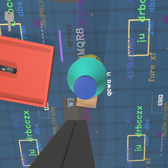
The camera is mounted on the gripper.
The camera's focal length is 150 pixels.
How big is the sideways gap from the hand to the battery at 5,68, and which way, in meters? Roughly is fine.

Left by 0.22m.

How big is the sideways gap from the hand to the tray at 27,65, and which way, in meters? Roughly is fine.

Left by 0.17m.

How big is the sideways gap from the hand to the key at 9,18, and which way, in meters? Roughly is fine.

Left by 0.20m.

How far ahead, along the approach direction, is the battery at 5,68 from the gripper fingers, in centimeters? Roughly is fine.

29cm.

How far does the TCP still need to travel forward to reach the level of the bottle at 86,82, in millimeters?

90mm.

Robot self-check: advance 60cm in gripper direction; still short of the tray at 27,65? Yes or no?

No.

